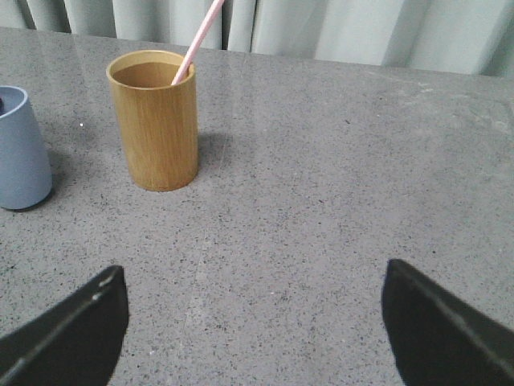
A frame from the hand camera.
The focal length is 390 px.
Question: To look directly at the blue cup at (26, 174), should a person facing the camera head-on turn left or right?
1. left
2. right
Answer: 2

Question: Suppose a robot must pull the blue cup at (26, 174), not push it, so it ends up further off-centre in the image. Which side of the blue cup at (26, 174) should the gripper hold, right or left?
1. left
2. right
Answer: 1

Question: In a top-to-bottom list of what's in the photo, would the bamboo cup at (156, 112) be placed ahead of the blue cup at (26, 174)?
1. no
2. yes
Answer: 2

